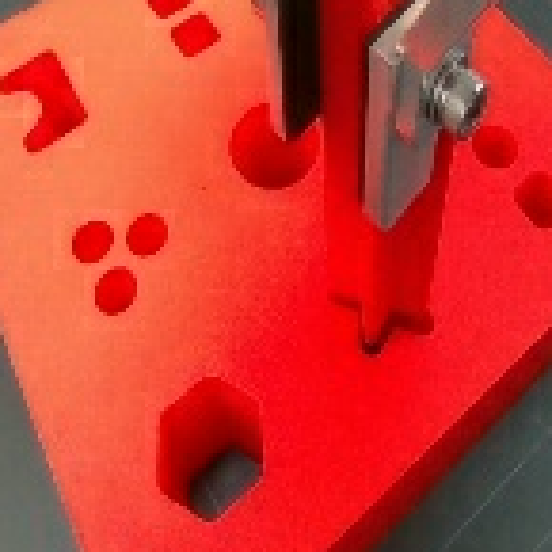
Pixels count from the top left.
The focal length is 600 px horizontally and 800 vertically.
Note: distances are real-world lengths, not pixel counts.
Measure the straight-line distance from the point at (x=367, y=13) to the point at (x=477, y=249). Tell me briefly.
Roughly 10.7 cm.

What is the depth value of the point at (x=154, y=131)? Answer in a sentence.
That's 24.5 cm.

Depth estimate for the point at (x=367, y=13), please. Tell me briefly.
12.5 cm from the camera.

